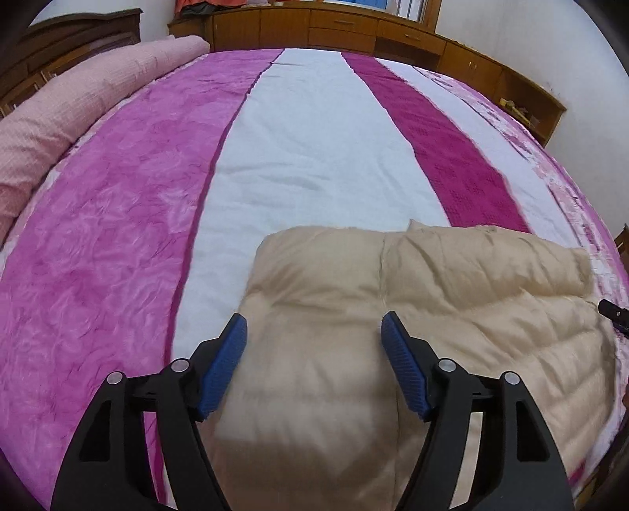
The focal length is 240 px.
Guess how far the spot at (517,295) is from the lens.
[a] 37.0 centimetres [b] 12.5 centimetres [c] 21.5 centimetres

b

Could you estimate how far the bed at (314,157) is from the camera?
[a] 29.2 centimetres [b] 80.5 centimetres [c] 133.6 centimetres [d] 48.5 centimetres

a

Distance of the bed at (314,157) relative to the beige puffer jacket at (452,328)?
[a] 7.1 centimetres [b] 13.4 centimetres [c] 25.3 centimetres

c

Quick one: the spot at (431,93) or the spot at (442,306), which is farther out from the camera?
[a] the spot at (442,306) [b] the spot at (431,93)

b

For this image, determine the depth of the beige puffer jacket at (452,328).
[a] 25.3 centimetres [b] 12.2 centimetres [c] 5.9 centimetres [d] 52.5 centimetres

b

the spot at (331,295) vs the spot at (265,234), which is further away
[a] the spot at (331,295) [b] the spot at (265,234)

b

The spot at (240,283) or the spot at (335,217), which one's closer?
[a] the spot at (335,217) [b] the spot at (240,283)

b

Tell me how far it is between the spot at (442,306) and the spot at (517,295).
[a] 13.5 centimetres [b] 3.3 centimetres [c] 6.7 centimetres

c

